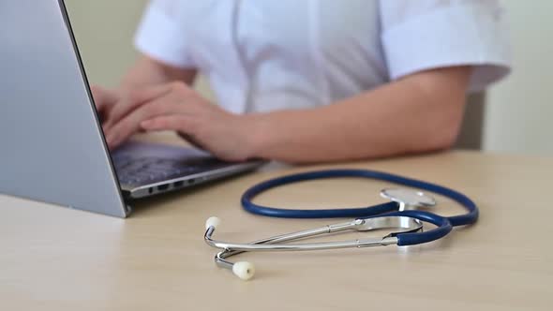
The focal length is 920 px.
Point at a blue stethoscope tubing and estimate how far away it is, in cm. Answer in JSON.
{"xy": [374, 209], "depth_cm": 85.2}
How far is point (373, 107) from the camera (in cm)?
109.8
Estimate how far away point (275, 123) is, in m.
1.065
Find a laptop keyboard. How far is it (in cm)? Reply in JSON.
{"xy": [160, 168], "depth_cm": 97.3}
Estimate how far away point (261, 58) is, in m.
1.284
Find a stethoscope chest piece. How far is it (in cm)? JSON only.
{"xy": [408, 199], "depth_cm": 86.2}
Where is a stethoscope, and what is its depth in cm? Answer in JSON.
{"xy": [362, 222], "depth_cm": 80.0}
